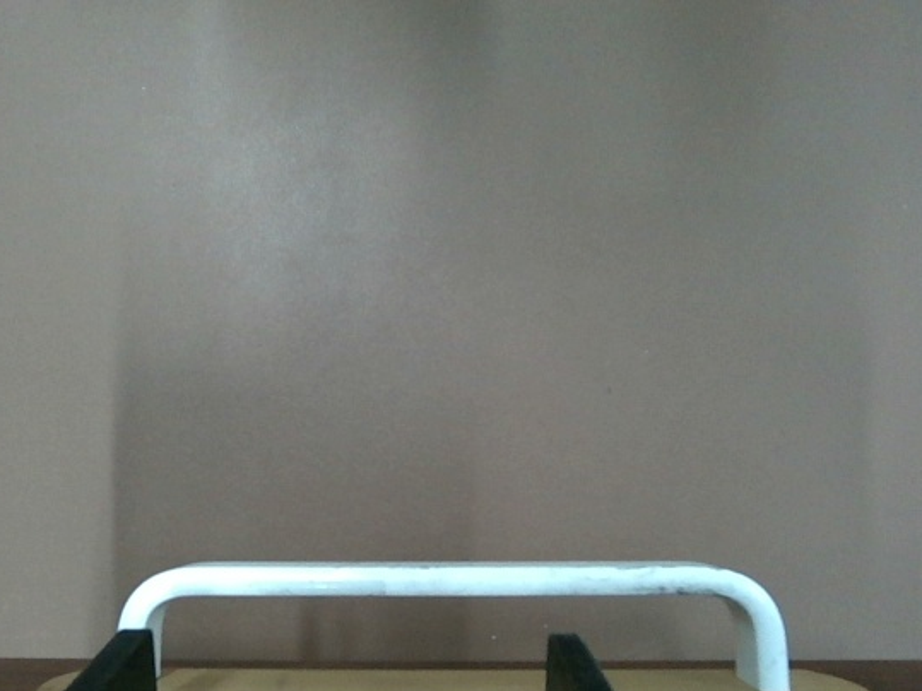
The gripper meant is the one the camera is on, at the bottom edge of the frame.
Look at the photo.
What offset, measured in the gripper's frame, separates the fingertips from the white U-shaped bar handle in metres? right: 0.107 metres / down: 0.004 metres / forward: 0.009 metres
